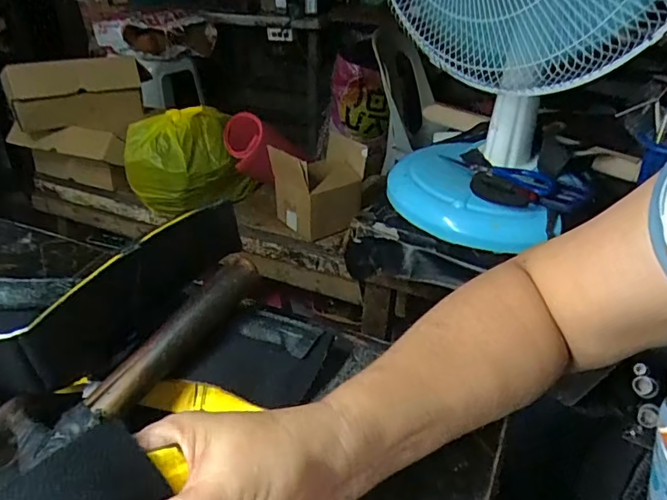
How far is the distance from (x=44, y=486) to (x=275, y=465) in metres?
0.086

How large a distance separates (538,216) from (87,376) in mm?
546

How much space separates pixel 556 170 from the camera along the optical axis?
73.6 cm

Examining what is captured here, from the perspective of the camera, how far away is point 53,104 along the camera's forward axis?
1.143 m

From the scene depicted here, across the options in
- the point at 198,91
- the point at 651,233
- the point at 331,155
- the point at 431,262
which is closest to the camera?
the point at 651,233

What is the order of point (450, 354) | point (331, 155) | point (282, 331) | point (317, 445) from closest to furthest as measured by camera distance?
point (317, 445)
point (450, 354)
point (282, 331)
point (331, 155)

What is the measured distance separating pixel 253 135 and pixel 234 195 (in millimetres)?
143

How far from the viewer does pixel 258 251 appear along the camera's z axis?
1.042 metres

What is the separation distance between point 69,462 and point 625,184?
788 millimetres

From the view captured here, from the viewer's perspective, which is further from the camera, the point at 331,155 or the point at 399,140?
the point at 399,140

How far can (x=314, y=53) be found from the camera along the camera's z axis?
6.710ft

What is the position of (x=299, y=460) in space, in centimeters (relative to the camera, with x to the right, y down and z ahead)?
(-1.4, 8.9, 21.6)

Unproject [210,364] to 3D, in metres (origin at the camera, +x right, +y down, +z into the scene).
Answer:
(-0.082, 0.077, 0.338)

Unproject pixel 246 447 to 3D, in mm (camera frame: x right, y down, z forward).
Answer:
(-36, 83, 212)

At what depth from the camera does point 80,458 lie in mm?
197

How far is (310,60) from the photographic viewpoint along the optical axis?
2.083 metres

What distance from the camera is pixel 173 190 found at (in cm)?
102.5

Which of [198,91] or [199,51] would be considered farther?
[198,91]

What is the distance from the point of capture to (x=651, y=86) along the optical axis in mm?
781

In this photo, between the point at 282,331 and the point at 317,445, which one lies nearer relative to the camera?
the point at 317,445

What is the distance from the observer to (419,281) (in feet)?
2.236

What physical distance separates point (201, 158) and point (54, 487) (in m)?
0.909

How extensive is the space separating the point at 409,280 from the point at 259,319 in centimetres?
34.7
